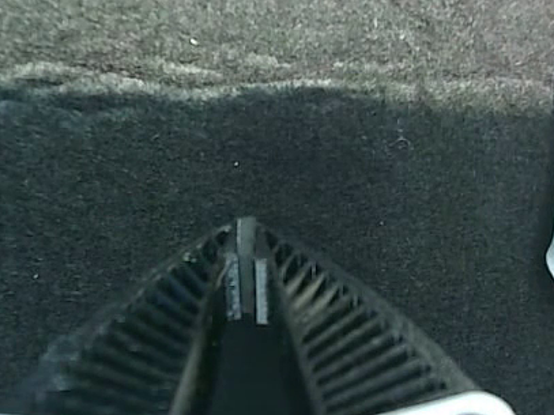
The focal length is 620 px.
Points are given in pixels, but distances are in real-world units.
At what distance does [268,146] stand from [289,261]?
45 mm

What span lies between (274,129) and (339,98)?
1.8cm

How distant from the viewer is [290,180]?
0.527ft

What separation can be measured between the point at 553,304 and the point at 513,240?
0.024 metres

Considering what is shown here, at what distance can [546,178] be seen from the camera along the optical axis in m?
0.160

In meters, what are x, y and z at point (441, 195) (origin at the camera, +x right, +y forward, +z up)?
(0.043, 0.162, 0.003)

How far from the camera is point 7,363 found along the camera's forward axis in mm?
183

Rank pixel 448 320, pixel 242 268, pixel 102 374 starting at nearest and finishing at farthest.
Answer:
pixel 102 374 → pixel 242 268 → pixel 448 320

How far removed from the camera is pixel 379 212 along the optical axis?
164 millimetres

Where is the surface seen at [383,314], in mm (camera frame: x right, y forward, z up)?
(17, 103, -18)

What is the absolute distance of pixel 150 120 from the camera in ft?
0.505

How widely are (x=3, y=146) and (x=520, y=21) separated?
0.431ft

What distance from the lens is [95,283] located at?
0.172 metres

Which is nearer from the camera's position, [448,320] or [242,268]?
[242,268]

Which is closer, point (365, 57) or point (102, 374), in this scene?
point (102, 374)

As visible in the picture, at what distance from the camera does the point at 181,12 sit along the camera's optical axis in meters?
0.144

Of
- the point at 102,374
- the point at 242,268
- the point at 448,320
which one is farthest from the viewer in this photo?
the point at 448,320

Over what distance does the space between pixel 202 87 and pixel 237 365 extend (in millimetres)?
79

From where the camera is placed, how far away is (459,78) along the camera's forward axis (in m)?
0.148

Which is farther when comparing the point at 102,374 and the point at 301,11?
the point at 301,11

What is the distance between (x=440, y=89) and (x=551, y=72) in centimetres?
2.8

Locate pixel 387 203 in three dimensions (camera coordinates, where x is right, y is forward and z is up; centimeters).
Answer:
(2.9, 16.3, 0.1)

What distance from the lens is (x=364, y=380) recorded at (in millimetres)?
90
